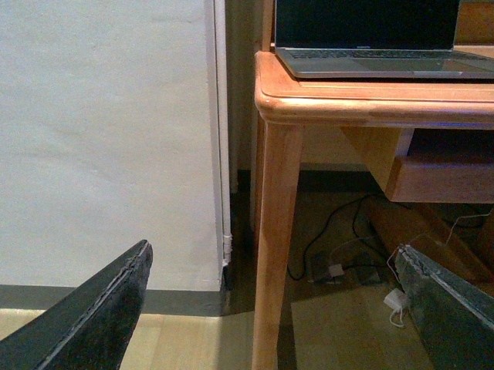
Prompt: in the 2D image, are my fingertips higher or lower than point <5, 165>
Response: lower

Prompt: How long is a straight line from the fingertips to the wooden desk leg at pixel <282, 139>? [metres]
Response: around 0.229 m

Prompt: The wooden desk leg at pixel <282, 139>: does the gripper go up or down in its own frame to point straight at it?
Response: down

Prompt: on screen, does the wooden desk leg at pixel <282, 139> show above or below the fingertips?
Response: above

